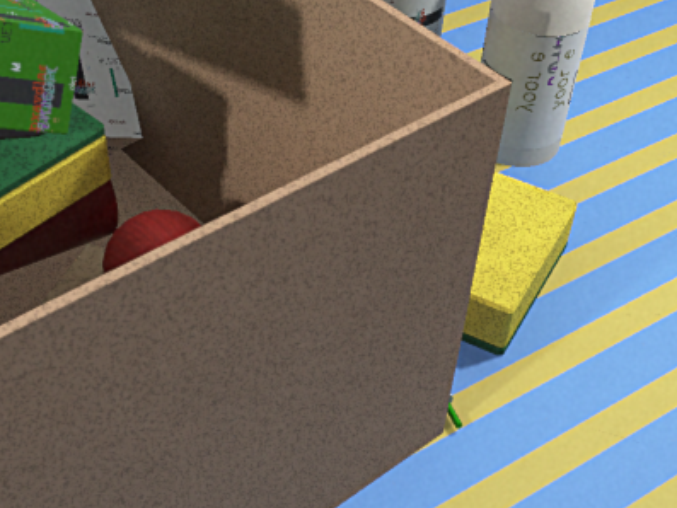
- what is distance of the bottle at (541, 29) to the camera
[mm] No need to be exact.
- 687 millimeters
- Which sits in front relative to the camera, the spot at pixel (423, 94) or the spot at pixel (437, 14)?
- the spot at pixel (423, 94)
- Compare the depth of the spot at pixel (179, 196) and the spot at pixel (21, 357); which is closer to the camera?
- the spot at pixel (21, 357)
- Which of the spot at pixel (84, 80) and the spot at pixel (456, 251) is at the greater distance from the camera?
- the spot at pixel (84, 80)
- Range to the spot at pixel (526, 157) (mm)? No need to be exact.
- 754 millimeters
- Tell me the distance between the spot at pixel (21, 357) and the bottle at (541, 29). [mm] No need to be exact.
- 443 millimeters
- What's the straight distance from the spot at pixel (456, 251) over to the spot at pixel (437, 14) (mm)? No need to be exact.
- 274 millimeters
